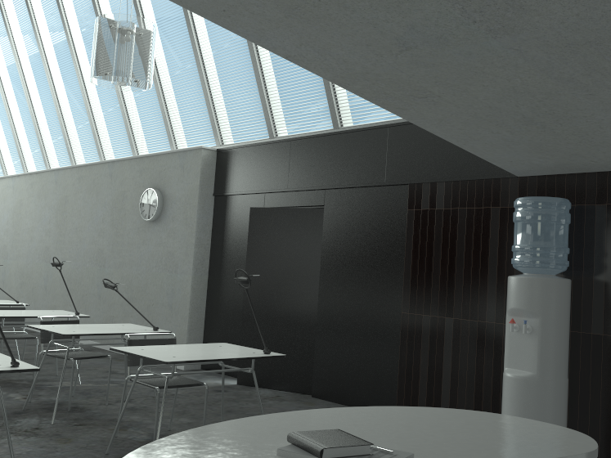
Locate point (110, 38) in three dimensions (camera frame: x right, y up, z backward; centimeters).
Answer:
(-111, 109, -413)

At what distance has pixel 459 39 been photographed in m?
3.31

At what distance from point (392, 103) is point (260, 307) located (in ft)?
11.6

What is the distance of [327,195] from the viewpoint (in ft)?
22.9

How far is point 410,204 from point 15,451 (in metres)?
3.50

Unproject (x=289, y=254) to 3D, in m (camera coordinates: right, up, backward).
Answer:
(-0.15, -0.26, -7.22)

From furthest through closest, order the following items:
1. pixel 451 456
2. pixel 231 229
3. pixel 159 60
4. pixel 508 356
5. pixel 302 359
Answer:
pixel 159 60
pixel 231 229
pixel 302 359
pixel 508 356
pixel 451 456

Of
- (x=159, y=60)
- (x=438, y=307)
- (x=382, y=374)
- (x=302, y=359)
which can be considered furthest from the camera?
(x=159, y=60)

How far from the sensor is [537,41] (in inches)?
125

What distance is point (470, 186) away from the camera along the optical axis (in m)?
5.70

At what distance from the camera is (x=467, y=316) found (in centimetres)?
563

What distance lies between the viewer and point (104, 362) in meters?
8.45

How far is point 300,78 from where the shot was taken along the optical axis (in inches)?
281

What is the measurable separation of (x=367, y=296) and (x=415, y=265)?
63cm

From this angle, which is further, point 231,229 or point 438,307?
point 231,229

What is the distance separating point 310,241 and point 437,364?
6.25 ft

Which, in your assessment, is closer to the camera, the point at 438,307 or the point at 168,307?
the point at 438,307

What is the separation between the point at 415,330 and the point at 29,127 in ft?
28.7

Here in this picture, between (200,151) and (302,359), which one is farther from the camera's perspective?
(200,151)

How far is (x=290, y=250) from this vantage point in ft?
23.7

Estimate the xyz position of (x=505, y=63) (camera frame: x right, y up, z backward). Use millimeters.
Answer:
(967, 802, -3471)

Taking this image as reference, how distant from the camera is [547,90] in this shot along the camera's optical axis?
3.70m

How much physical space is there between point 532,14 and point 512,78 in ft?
2.25
